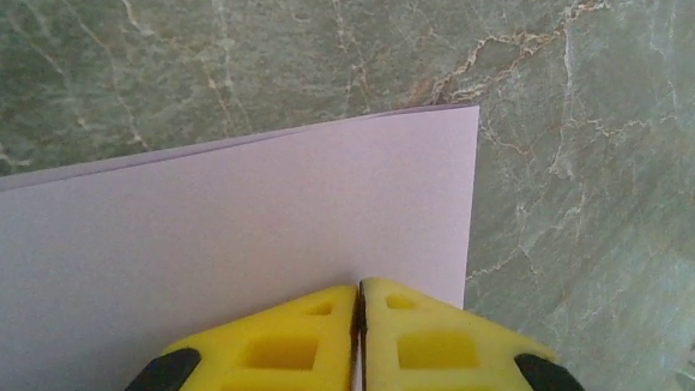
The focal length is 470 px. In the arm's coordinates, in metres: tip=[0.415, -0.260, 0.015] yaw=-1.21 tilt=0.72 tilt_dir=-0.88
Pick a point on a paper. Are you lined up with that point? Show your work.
Paper: at (101, 266)
Going straight down, the gripper lands at: (350, 302)
Offset right in the image ≈ -0.043 m
Offset up in the image ≈ 0.023 m
Image right, in the arm's axes = (cos(yaw), sin(yaw)) = (cos(-1.21), sin(-1.21)) = (0.353, -0.936)
Image up, in the arm's axes = (-sin(yaw), cos(yaw)) = (0.936, 0.353)
Move = offset right × image right + offset up × image up = -0.043 × (0.353, -0.936) + 0.023 × (0.936, 0.353) = (0.006, 0.048) m
New position = tip + move = (0.415, -0.260) + (0.006, 0.048) = (0.421, -0.212) m
Distance to move = √(0.006² + 0.048²) = 0.048 m
Lined up (within 0.02 m)? 0.048 ≥ 0.02, so no
